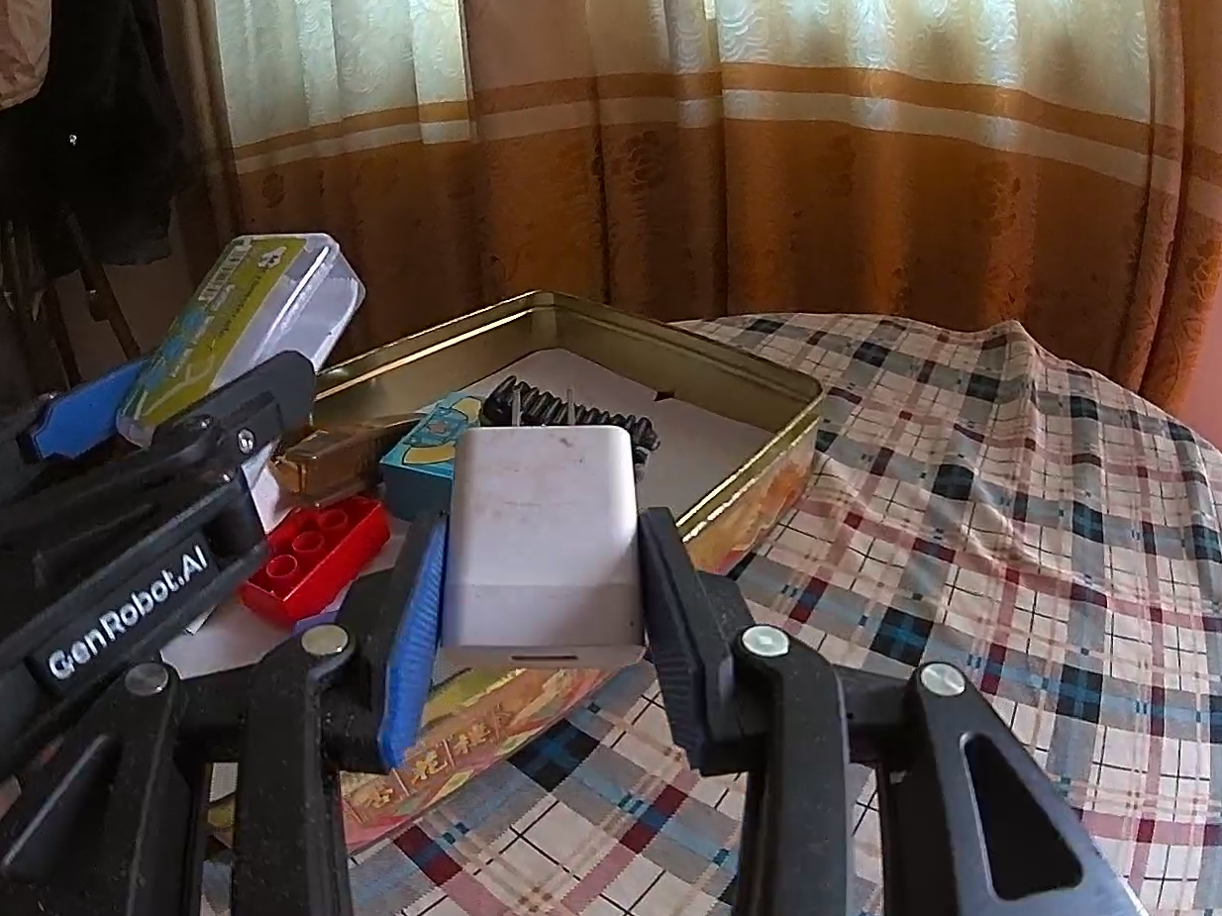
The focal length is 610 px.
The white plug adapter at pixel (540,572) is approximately 1.4 inches in width.
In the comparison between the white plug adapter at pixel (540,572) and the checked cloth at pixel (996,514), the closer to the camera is the white plug adapter.
